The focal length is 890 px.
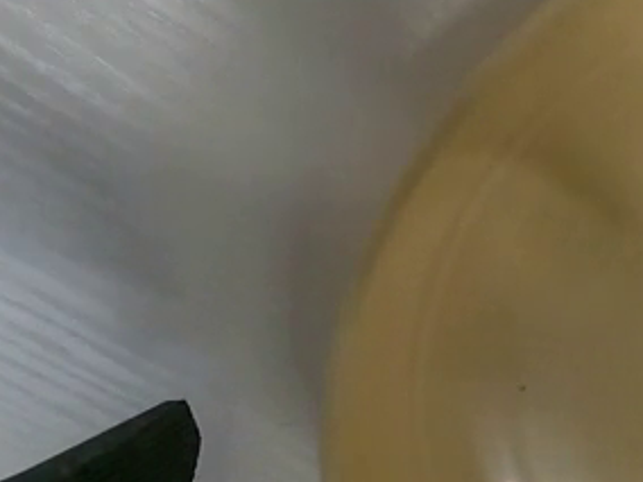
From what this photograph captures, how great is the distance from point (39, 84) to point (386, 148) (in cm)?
5.9

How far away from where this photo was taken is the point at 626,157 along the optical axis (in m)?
0.163

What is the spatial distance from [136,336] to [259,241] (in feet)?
0.098

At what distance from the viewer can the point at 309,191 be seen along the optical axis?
0.169 m

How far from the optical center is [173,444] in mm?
143

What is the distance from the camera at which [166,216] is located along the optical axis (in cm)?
17.0

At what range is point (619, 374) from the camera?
0.587 feet

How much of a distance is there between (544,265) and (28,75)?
3.83 inches

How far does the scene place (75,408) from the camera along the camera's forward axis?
7.11 inches

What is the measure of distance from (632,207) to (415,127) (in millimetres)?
45

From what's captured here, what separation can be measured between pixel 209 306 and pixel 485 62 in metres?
0.069

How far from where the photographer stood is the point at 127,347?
0.177 m

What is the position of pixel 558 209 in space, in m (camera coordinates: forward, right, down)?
(0.166, 0.045, -0.006)

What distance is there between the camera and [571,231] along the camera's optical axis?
168 mm

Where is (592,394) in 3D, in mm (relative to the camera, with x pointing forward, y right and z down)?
(180, 57, 32)

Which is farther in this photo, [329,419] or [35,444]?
[35,444]

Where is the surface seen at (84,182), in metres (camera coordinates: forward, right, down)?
(0.168, -0.041, -0.010)

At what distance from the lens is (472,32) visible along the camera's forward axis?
161mm

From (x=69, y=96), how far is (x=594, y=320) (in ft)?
0.347

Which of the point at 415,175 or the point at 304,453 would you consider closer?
the point at 415,175
